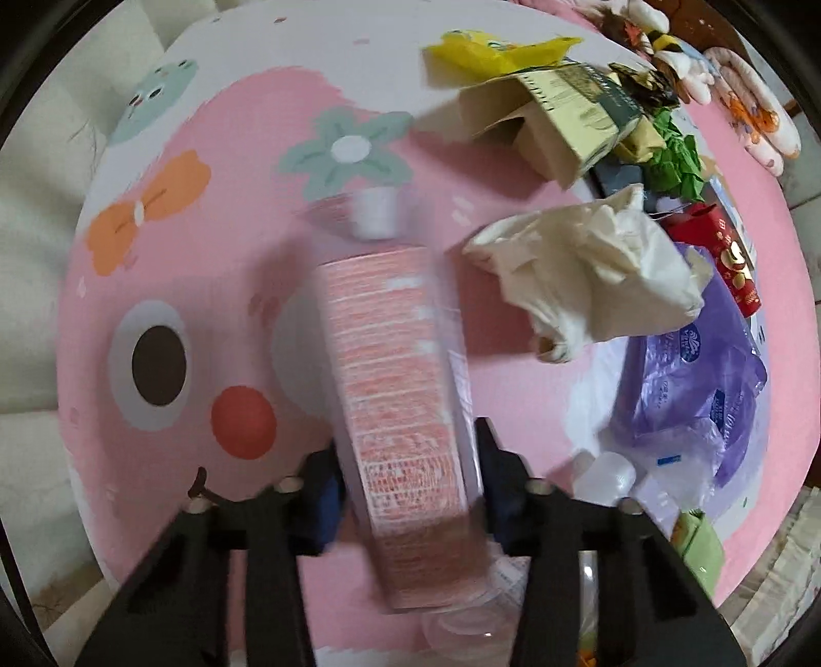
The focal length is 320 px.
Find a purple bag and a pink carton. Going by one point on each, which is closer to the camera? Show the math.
Purple bag: pixel (671, 385), depth ≈ 12.9 cm
Pink carton: pixel (400, 399), depth ≈ 8.1 cm
Depths: 8.1 < 12.9
Closer to the camera: pink carton
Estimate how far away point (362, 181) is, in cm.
12.5
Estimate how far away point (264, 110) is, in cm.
12.6
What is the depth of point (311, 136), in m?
0.126
